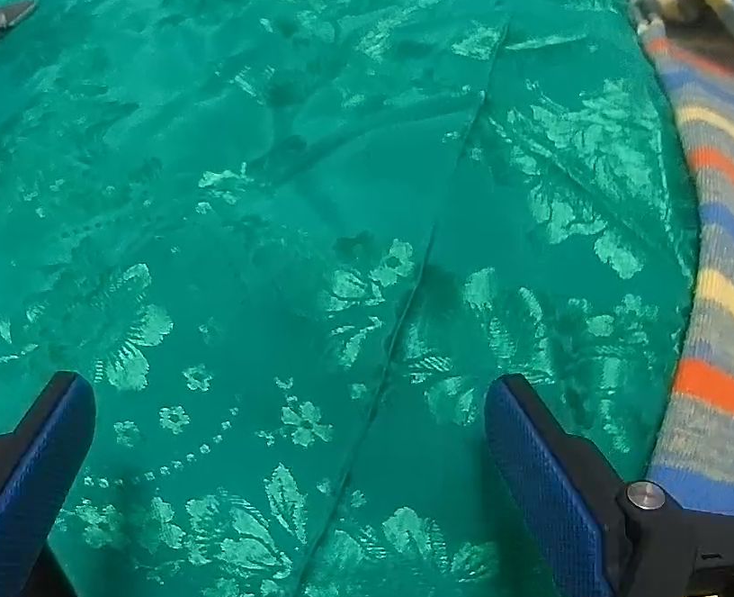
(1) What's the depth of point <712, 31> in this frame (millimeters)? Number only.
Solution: 218
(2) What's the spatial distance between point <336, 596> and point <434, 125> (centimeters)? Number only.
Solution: 15.7
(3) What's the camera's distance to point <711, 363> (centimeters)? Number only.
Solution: 12.7
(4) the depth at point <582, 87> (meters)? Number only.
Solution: 0.200
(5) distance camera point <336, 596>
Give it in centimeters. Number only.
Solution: 11.3
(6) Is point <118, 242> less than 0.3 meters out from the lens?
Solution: Yes
